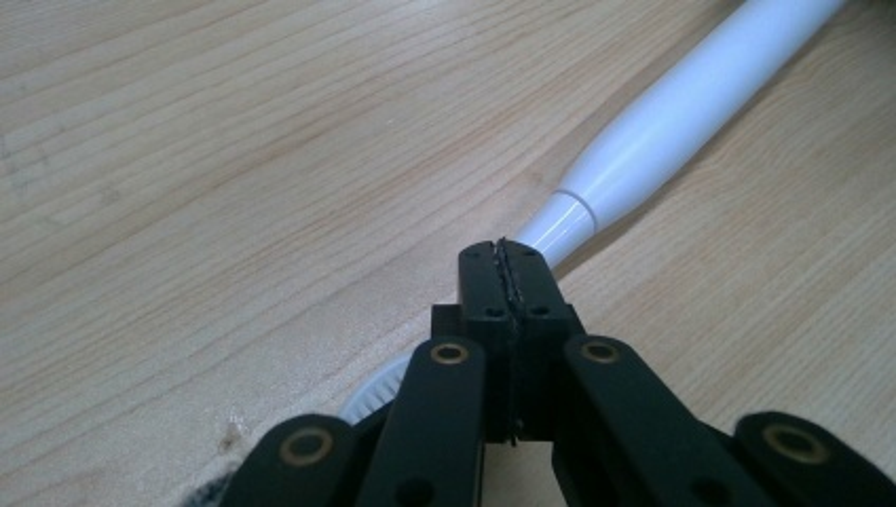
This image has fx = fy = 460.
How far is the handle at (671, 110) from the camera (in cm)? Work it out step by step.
Real span ~ 2.4 cm
Endpoints: (650, 89), (705, 144)
Span in pixels = sqrt((705 - 650)**2 + (144 - 89)**2) = 78 px
Distance = focal length * real span / span in pixels = 460 * 2.4 / 78 = 14.2 cm
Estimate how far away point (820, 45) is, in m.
0.179
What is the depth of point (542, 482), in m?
0.112
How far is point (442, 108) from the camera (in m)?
0.154
